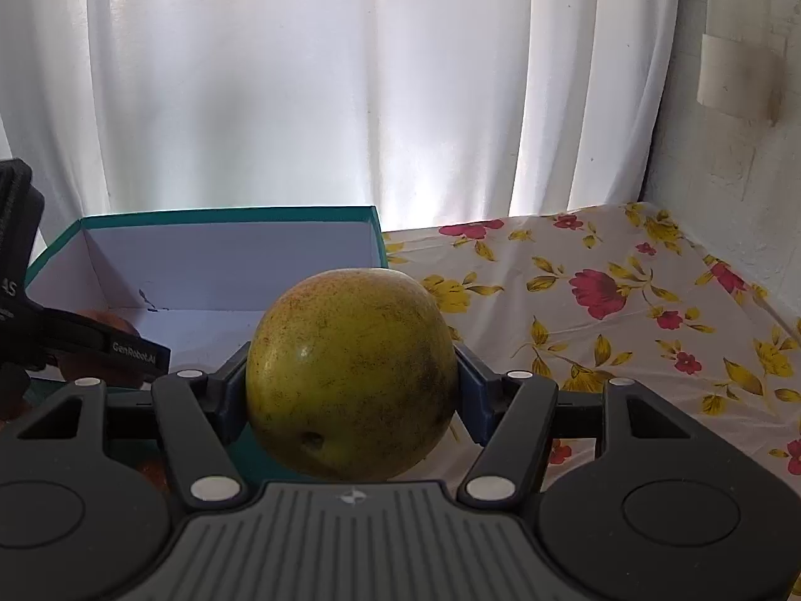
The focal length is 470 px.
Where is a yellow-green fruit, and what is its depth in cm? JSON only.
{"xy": [351, 377], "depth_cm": 9.5}
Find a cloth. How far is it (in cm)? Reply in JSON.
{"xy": [628, 321], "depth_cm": 40.7}
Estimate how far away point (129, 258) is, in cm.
42.2
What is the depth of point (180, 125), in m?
0.47
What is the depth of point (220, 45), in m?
0.44
